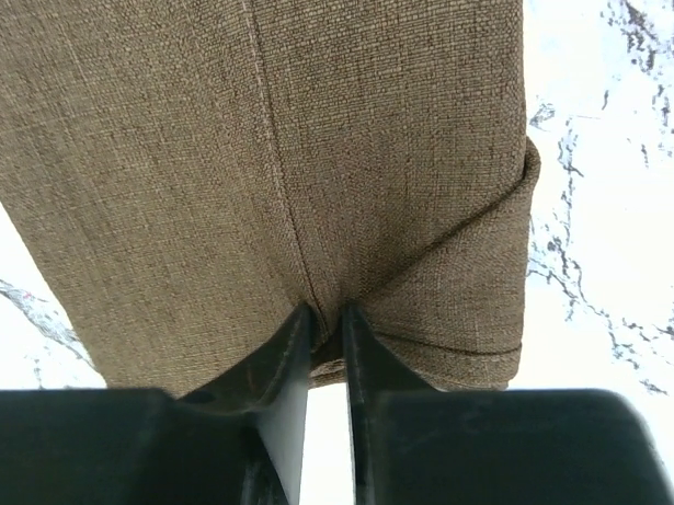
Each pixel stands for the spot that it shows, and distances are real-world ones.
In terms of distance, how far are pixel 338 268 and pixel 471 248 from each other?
3.9 cm

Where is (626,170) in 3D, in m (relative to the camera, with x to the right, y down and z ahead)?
(0.083, -0.024, 0.121)

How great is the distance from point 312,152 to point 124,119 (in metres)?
0.05

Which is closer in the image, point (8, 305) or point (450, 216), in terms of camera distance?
point (450, 216)

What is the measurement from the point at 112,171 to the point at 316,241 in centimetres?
6.1

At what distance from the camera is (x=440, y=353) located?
0.445ft

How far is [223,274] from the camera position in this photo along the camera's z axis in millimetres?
137

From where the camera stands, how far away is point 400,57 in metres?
0.10

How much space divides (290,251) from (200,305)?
1.51 inches

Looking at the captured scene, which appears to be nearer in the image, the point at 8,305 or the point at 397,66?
the point at 397,66

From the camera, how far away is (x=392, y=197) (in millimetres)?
121

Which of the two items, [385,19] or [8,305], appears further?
[8,305]

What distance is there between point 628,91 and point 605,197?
30 mm

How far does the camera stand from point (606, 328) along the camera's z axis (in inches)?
5.79

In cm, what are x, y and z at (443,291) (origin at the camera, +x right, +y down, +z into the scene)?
(3.1, 1.2, 12.7)

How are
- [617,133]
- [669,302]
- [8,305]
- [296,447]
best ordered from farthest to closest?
[8,305] > [669,302] > [617,133] > [296,447]

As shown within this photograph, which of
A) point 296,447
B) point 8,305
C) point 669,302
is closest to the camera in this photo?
point 296,447

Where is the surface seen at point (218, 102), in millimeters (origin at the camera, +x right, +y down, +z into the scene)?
(-31, -39, 113)

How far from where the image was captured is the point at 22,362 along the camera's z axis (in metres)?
0.19

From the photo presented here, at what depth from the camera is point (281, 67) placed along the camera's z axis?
0.351ft

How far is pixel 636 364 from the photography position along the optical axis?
15.3 centimetres

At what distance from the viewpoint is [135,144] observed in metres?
0.12

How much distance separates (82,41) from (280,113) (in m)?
0.05
